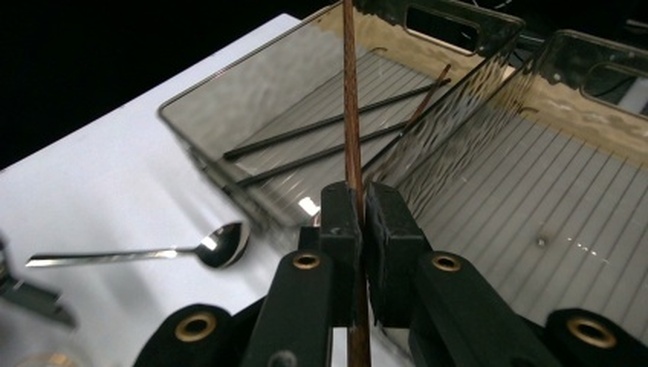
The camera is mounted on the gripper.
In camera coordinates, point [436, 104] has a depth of 21.6 centimetres.
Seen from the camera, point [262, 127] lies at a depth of 33.0 centimetres.
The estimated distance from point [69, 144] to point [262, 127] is 21.1 centimetres.
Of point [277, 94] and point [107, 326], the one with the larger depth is point [277, 94].
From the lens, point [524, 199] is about 25.4 centimetres away.
